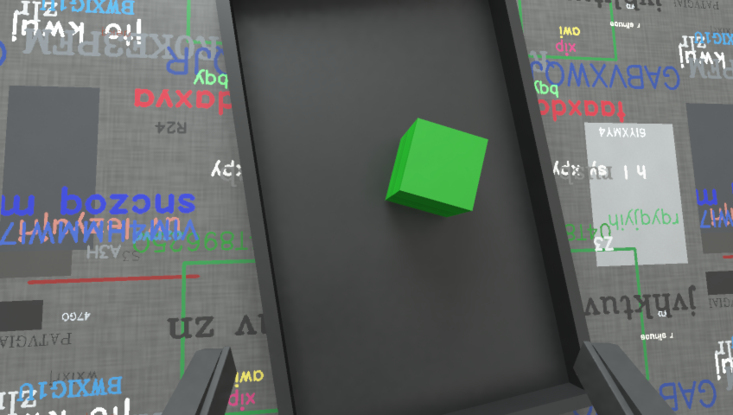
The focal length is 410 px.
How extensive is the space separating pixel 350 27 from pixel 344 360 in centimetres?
15.0

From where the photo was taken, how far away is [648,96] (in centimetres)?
21.2

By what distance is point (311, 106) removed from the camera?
0.183m

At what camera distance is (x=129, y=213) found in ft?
0.558

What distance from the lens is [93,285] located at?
6.51 inches

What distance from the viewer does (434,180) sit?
157mm

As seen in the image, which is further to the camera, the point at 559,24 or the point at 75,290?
the point at 559,24

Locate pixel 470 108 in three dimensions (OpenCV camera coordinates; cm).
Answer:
(5.0, -4.7, 19.4)

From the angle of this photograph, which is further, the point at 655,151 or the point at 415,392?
the point at 655,151

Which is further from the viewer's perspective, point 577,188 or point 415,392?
point 577,188

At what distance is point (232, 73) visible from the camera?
0.166 metres

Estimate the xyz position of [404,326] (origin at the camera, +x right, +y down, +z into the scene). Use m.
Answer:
(0.017, 0.052, 0.178)

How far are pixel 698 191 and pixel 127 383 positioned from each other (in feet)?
0.926

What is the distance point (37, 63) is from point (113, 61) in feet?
0.097

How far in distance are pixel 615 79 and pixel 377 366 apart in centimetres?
18.6

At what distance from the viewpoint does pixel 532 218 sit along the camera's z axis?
19.2 centimetres

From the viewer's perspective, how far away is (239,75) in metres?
0.166
